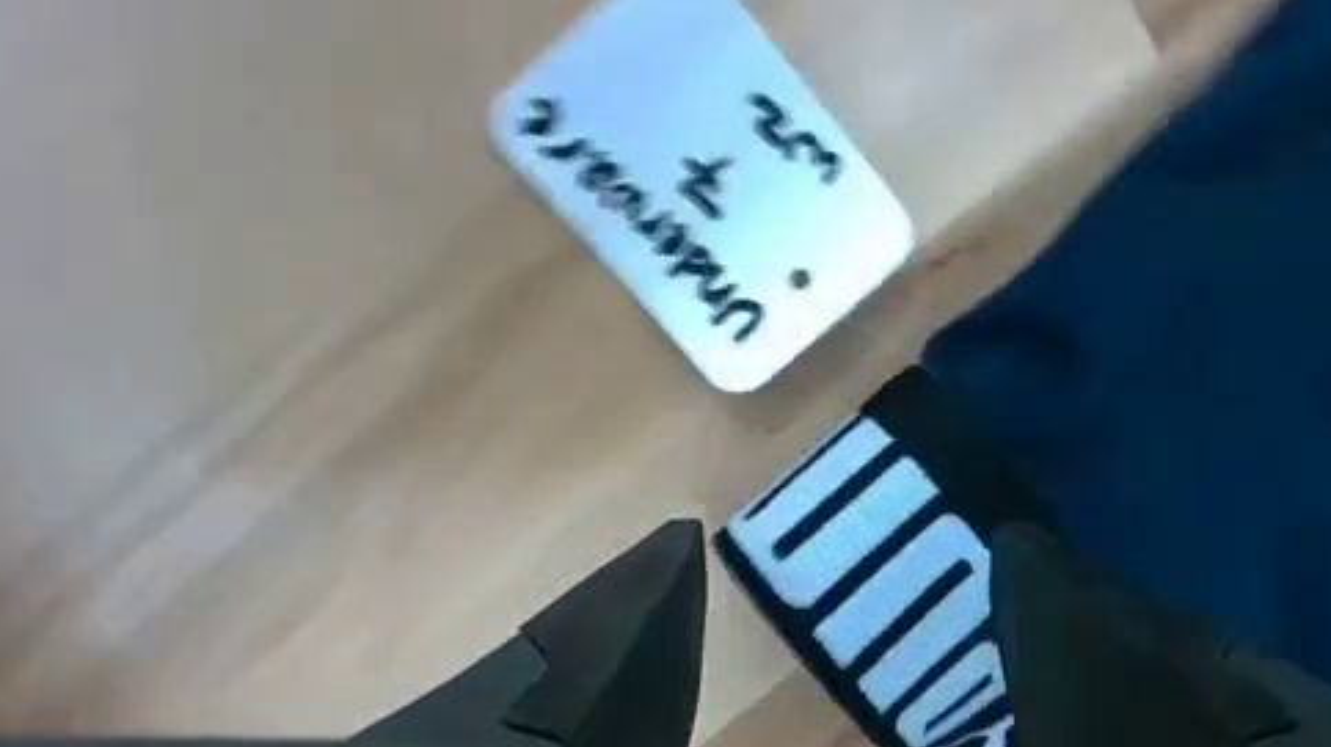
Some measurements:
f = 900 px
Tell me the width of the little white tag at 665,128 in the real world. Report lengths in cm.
~3.5 cm
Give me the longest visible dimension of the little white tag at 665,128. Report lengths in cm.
~5.2 cm
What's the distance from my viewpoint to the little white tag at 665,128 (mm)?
~117 mm
